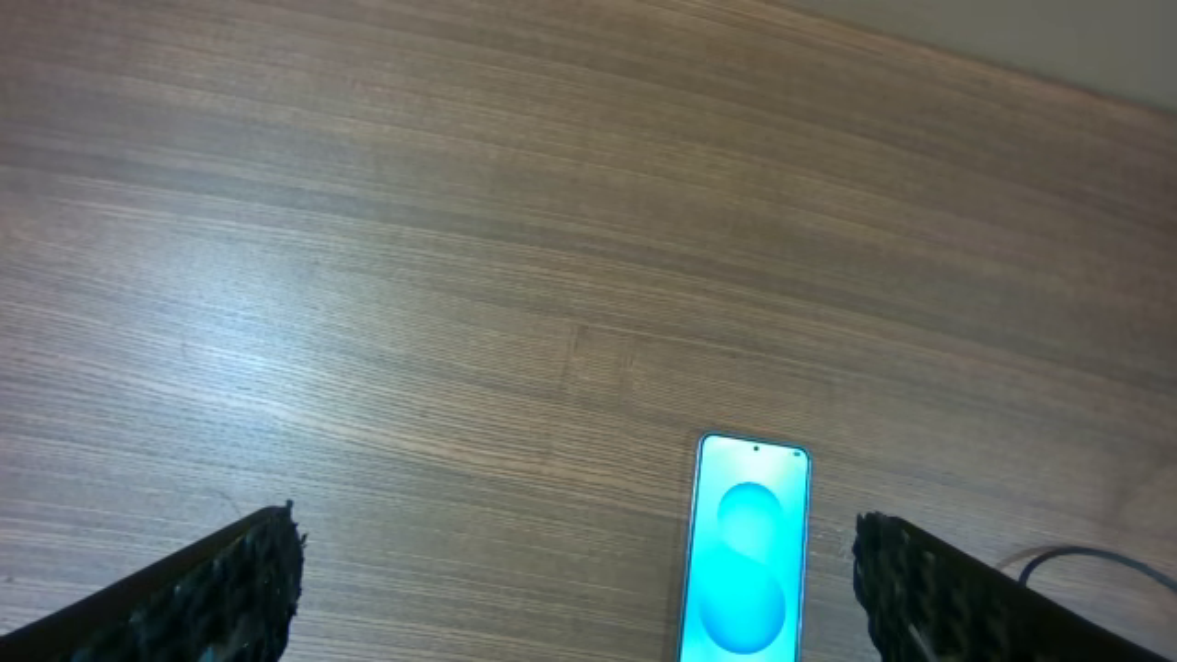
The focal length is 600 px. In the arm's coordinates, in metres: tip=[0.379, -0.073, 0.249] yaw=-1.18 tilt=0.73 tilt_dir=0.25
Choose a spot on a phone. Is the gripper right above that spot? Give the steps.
Phone: pixel (749, 508)
Going straight down, the gripper lands at: (533, 508)
Gap right in the picture ≈ 0.127 m
Gap up in the picture ≈ -0.001 m
Picture right, in the arm's axes = (cos(yaw), sin(yaw)) = (cos(-1.18), sin(-1.18)) = (0.381, -0.925)
Picture up, in the arm's axes = (-sin(yaw), cos(yaw)) = (0.925, 0.381)
Move = gap right × picture right + gap up × picture up = 0.127 × (0.381, -0.925) + (-0.001) × (0.925, 0.381) = (0.047, -0.118) m
Goal = tip + move = (0.379, -0.073) + (0.047, -0.118) = (0.426, -0.191) m
Length of the move = √(0.047² + (-0.118)²) = 0.127 m
Lined up (within 0.02 m)? 0.127 ≥ 0.02, so no
